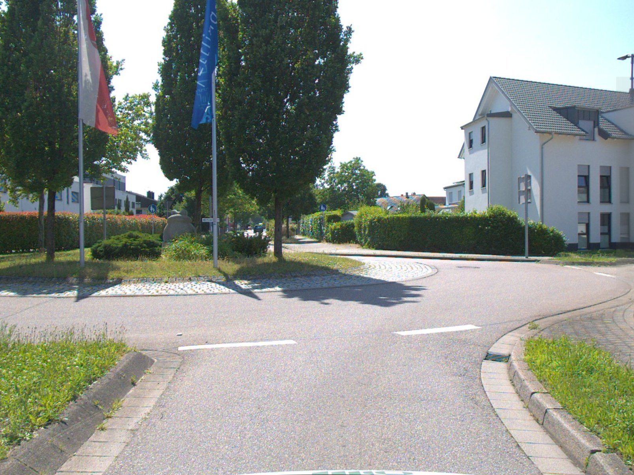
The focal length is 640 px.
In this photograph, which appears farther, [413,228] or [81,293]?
[413,228]

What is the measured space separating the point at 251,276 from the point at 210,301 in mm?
3577

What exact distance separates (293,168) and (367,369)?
1154 cm

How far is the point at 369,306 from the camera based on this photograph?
1194cm

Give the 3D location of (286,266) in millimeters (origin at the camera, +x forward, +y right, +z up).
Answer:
(17218, -819, -741)

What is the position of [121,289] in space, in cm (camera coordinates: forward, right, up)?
(1406, -428, -109)

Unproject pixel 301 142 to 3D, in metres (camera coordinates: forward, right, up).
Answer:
(17.94, -0.43, 2.55)

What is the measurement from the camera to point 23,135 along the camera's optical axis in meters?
18.3

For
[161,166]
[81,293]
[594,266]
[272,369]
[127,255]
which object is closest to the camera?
[272,369]

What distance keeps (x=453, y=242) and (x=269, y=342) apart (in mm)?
27621

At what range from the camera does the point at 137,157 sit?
3648cm

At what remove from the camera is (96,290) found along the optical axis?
14.1 metres

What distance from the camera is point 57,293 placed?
13.8m

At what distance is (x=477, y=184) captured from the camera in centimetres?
4393

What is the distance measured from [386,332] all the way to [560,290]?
7146 millimetres

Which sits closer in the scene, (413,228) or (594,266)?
(594,266)

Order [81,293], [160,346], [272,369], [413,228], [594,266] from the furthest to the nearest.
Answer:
[413,228] > [594,266] > [81,293] > [160,346] > [272,369]

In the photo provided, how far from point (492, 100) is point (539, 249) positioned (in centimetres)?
1488

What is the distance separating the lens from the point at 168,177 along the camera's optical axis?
25098mm

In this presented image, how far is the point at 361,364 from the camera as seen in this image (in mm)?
7261

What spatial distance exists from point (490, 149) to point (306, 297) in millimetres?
31670

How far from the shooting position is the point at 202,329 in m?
9.59

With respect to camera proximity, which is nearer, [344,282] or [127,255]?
[344,282]
